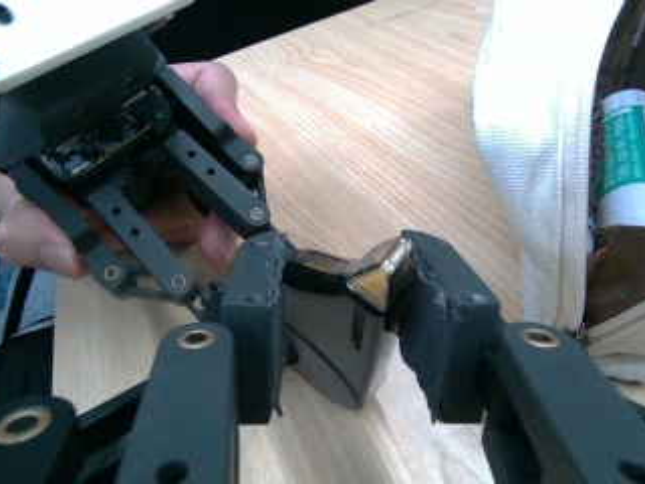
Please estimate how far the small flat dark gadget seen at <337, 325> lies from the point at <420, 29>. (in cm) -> 39.3 centimetres.
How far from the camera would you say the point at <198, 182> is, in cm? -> 16.5 centimetres.
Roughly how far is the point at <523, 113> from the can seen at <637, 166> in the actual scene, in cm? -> 9.1 centimetres.
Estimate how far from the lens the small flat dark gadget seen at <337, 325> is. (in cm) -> 10.2 centimetres.
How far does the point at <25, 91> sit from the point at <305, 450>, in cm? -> 14.9 centimetres.
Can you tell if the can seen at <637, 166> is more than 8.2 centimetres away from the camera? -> Yes.
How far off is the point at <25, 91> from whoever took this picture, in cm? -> 13.6 centimetres.
